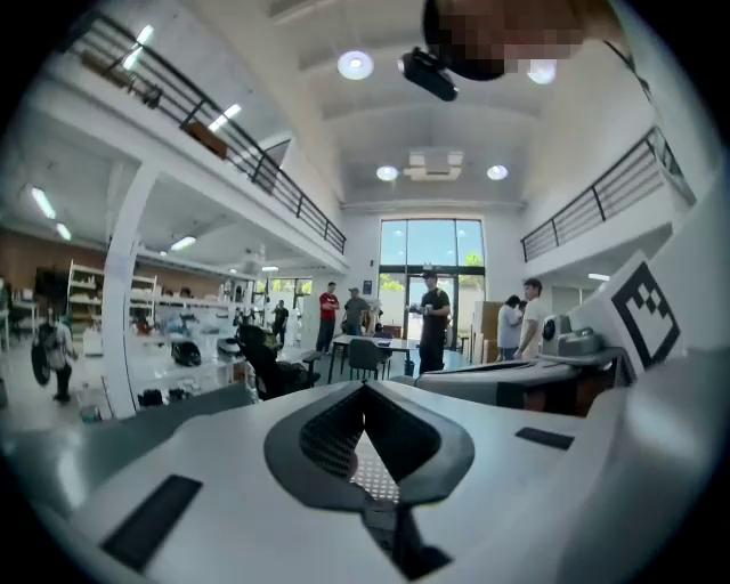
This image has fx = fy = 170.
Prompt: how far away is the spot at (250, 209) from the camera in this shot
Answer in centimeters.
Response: 218.1

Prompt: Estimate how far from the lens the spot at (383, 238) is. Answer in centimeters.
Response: 504.4

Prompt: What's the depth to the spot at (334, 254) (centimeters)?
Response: 457.5

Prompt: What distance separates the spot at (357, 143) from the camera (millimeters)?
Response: 3326

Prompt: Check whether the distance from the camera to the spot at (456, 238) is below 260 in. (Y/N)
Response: Y.

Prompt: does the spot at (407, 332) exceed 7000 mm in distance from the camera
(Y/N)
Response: N.

